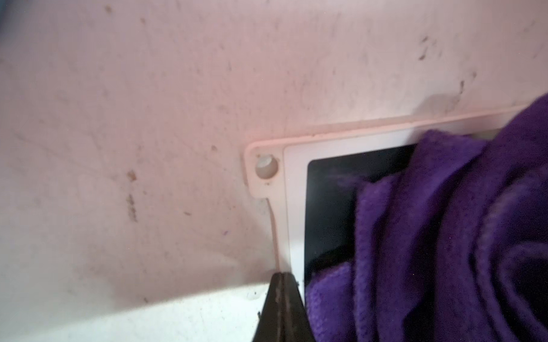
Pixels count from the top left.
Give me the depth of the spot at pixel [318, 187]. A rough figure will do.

About 78 mm

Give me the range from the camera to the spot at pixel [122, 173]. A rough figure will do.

About 61 mm

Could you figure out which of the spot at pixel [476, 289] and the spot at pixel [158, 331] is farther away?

The spot at pixel [158, 331]

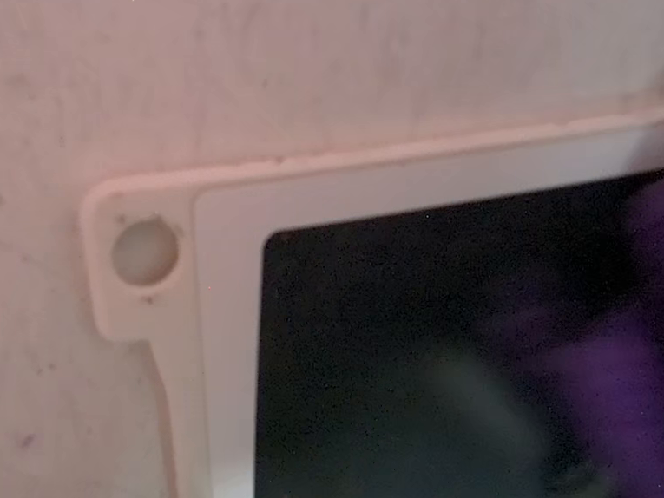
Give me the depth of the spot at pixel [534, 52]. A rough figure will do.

About 83 mm

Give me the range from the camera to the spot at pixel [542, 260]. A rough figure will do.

About 96 mm

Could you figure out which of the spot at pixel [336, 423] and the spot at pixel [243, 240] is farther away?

The spot at pixel [336, 423]

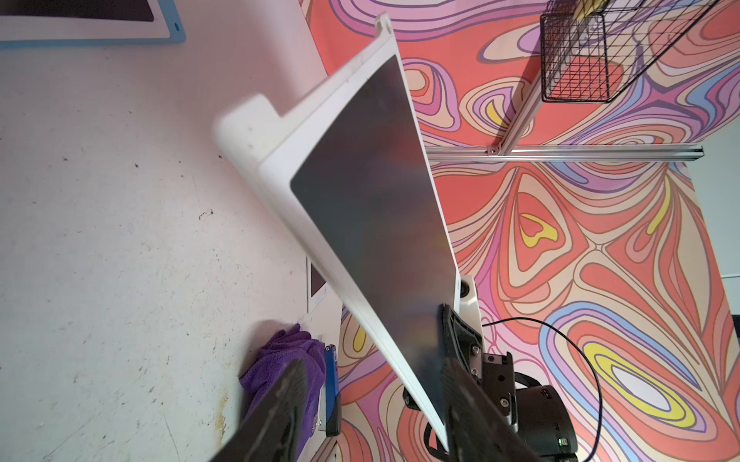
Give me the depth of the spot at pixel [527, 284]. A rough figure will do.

About 692 mm

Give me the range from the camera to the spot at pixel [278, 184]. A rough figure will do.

About 67 mm

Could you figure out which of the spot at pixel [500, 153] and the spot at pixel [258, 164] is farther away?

The spot at pixel [500, 153]

